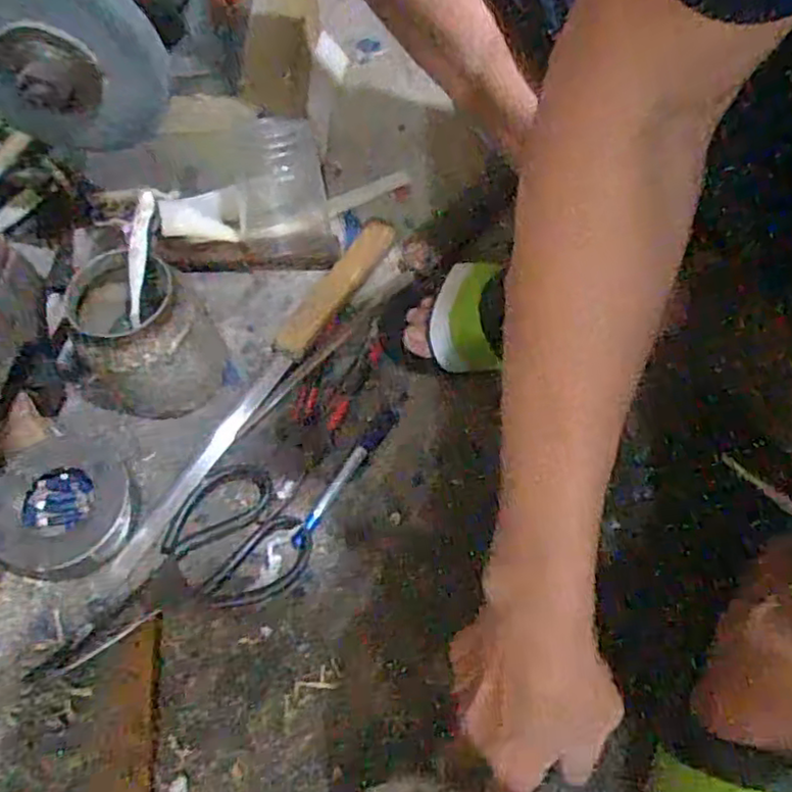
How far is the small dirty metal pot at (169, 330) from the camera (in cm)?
56.6
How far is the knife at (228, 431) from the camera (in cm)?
60.6
